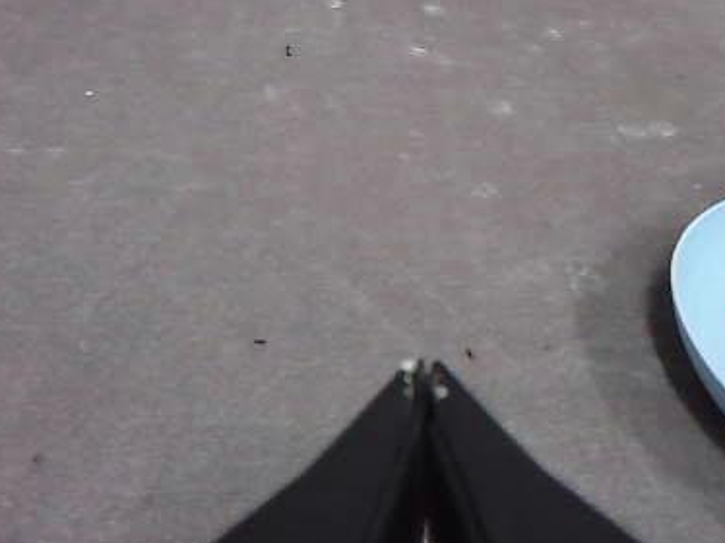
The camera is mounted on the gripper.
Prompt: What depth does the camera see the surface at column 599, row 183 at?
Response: about 411 mm

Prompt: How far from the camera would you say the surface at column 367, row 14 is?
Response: about 563 mm

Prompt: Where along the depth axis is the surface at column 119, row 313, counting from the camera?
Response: about 316 mm

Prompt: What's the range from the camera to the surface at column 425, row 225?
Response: about 373 mm

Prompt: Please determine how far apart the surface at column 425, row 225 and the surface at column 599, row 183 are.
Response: about 97 mm

